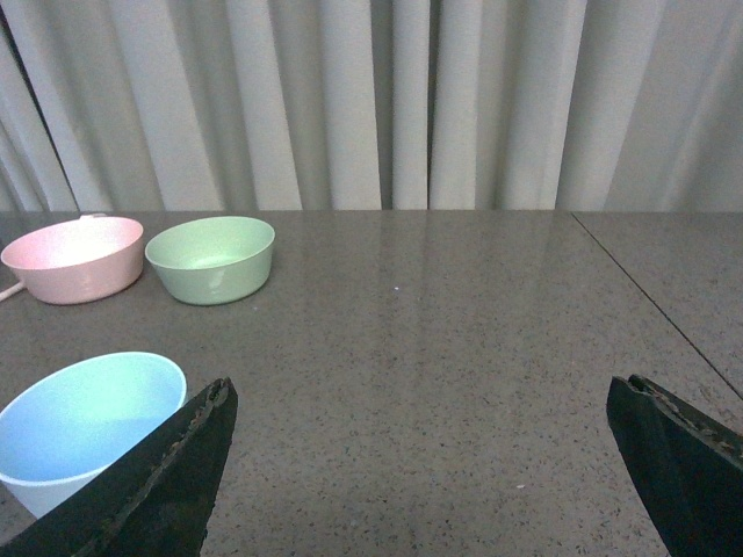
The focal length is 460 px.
Question: Need the vertical delta between the gripper's pointing axis and the light blue cup in end-effector coordinates. (Unit: millimeters) Just the number. Count down as positive.
Answer: +107

Question: Fingertips to the green bowl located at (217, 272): how far? (Unit: millimeters) Just the number.
Answer: 325

Question: What lateral correction lines the TCP up with the light blue cup? (Unit: millimeters) Just the number. Count right as positive.
Answer: -159

Question: If the hand keeps moving straight where it points, how far until the fingertips are level with the light blue cup? (Unit: millimeters) Just the number.
Answer: 89

